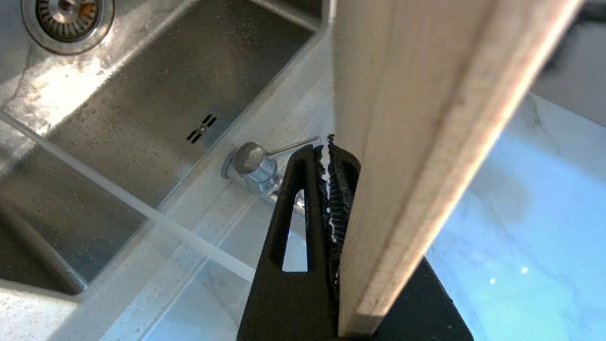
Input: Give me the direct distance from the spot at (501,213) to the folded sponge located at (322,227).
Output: not in this picture
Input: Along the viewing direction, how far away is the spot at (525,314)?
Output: 508 mm
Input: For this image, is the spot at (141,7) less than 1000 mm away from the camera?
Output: yes
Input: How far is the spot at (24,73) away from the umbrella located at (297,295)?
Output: not in this picture
